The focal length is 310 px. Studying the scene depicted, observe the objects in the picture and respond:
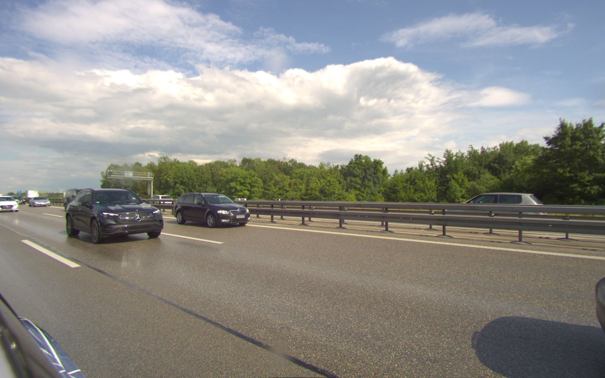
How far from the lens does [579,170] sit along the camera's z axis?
25637 millimetres

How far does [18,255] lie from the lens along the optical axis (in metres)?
7.68

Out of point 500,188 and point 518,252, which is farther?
point 500,188

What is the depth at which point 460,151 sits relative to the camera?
175ft

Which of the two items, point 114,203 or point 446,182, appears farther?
point 446,182

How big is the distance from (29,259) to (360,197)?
197ft

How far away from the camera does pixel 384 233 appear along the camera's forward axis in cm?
1096

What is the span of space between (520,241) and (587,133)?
85.4ft

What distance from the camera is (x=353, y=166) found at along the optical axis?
224ft

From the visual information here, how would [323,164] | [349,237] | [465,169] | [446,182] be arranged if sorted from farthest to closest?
[323,164]
[446,182]
[465,169]
[349,237]

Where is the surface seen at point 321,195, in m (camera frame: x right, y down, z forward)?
(4.54, 1.32, 60.52)

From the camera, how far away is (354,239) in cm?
961

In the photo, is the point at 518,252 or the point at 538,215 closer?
the point at 518,252

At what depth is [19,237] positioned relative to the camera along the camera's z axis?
37.3 feet

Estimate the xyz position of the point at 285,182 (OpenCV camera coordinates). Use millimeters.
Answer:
(-2834, -1185, 71450)

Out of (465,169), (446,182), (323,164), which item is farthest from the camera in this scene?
(323,164)

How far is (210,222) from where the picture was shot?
12931 millimetres

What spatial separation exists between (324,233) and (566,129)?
93.1ft

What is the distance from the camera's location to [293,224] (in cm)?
1465

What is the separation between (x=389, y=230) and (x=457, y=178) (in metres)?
43.2

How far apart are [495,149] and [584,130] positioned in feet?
122

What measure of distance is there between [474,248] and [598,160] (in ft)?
88.7

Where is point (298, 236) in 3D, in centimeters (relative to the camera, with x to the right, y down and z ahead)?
(3, 154, 1022)
